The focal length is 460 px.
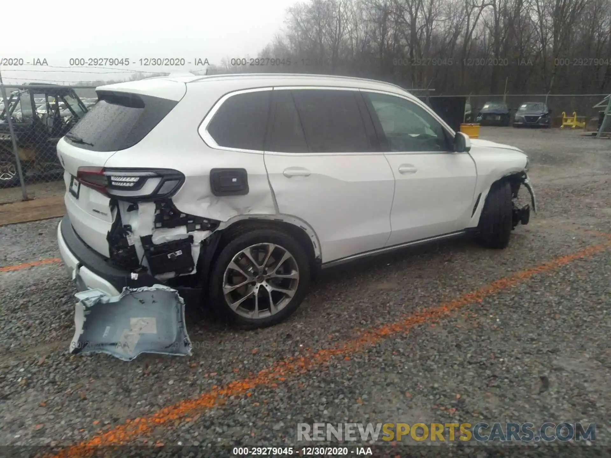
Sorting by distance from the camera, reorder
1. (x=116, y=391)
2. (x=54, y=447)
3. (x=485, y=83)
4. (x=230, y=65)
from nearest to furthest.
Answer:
1. (x=54, y=447)
2. (x=116, y=391)
3. (x=230, y=65)
4. (x=485, y=83)

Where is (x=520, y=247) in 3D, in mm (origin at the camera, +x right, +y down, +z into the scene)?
(2382, 203, 5078)

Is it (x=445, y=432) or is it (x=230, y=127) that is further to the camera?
(x=230, y=127)

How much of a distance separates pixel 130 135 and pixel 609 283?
13.7 feet

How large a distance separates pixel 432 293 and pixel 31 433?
10.1 feet

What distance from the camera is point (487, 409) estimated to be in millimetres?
2578

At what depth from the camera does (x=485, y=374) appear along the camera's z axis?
9.45 feet

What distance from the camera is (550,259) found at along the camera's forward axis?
4727 millimetres

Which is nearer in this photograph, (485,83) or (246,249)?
(246,249)

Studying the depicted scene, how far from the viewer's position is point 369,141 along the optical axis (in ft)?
12.5

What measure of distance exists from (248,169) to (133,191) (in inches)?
30.1

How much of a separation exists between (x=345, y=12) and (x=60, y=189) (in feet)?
132

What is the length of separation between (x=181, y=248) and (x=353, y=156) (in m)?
1.55

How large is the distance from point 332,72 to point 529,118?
1411 centimetres

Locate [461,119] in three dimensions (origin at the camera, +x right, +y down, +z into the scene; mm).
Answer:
(4843, -3394, 14188)

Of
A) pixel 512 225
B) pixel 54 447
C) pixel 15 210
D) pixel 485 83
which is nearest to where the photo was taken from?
pixel 54 447

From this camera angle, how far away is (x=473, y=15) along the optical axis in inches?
1469

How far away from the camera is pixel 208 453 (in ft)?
7.60

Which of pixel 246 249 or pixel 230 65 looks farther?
pixel 230 65

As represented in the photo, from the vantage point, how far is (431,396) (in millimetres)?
2695

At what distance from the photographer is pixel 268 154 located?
3.28 meters

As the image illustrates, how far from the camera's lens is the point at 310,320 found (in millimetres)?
3600

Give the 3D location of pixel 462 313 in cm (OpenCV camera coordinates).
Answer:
(125, 67, 364)
